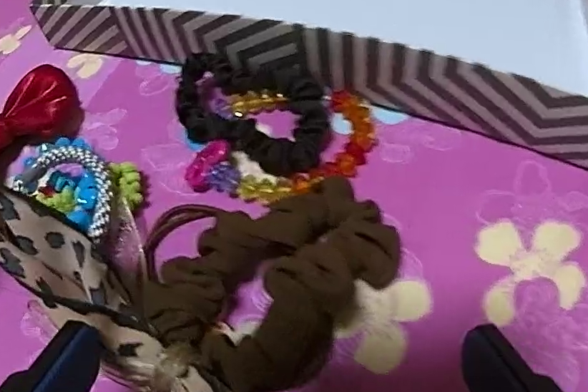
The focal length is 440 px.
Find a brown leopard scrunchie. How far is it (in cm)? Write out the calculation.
Location: (338, 235)
Edges: (146, 315), (398, 267)
Span in the image = √((398 − 146)² + (315 − 267)²) = 257 px
Actual span ≈ 7.9 cm
Distance = focal length × actual span / span in the image = 440 × 7.9 / 257 = 13.5 cm
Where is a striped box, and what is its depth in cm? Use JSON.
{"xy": [584, 132], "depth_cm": 13.6}
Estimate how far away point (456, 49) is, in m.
0.197
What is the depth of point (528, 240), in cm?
13.9
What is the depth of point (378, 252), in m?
0.130
